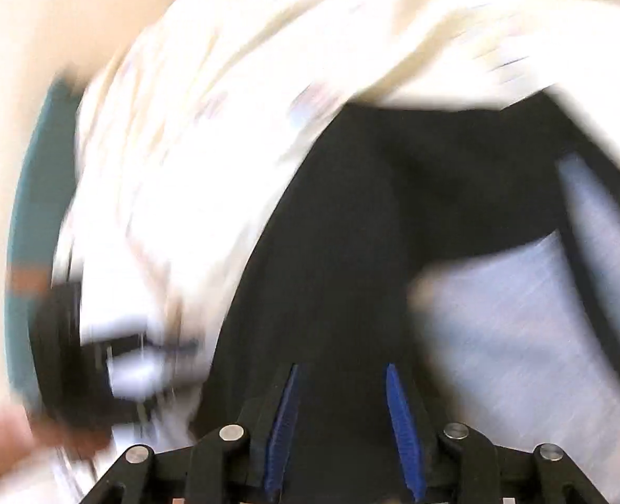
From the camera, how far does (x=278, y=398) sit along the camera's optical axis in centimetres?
9.0

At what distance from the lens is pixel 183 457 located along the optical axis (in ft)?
0.23

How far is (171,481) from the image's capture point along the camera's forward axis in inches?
2.38

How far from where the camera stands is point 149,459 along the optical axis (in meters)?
0.06

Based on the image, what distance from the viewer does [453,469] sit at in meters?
0.06

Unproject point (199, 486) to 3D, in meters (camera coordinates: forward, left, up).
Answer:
(0.054, 0.026, -0.050)

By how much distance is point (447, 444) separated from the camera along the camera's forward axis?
0.210 feet

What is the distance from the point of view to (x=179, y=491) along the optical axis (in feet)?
0.20

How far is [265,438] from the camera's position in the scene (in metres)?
0.07

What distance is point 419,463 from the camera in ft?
0.20
